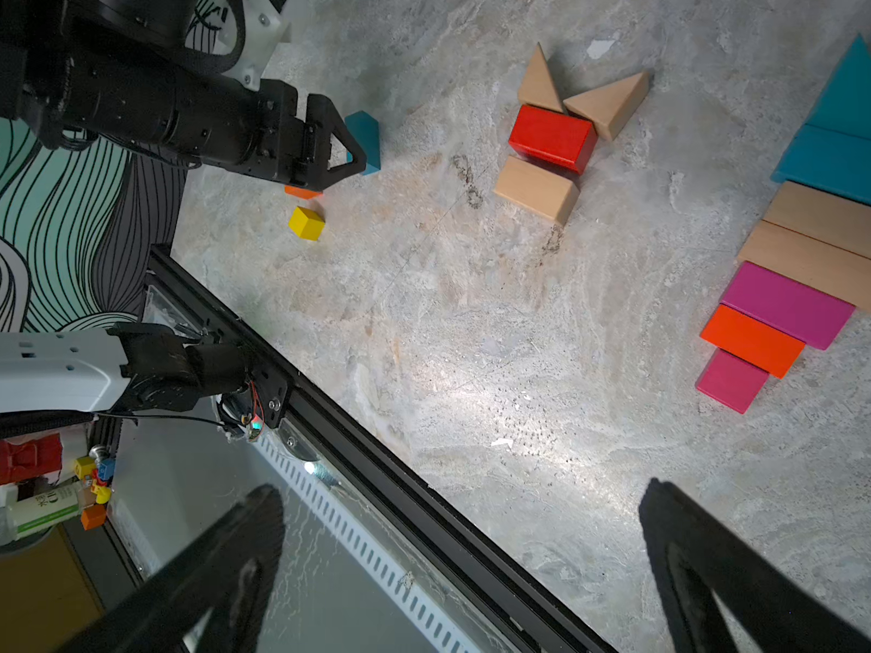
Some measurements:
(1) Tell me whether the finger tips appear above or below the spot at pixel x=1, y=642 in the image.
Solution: Above.
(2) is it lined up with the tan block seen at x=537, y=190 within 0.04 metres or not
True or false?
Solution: False.
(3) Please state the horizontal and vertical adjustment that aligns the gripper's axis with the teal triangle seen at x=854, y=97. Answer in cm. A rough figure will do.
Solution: right 22, up 10
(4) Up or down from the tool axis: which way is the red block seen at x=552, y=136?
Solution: up
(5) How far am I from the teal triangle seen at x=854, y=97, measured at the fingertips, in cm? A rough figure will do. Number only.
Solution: 30
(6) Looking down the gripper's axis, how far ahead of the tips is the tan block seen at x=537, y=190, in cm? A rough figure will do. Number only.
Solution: 24
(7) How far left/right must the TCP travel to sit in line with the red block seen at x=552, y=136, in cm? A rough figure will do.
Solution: right 7
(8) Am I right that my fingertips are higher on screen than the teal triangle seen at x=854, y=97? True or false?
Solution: False.
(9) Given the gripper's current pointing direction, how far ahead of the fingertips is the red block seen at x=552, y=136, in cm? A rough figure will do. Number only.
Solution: 25
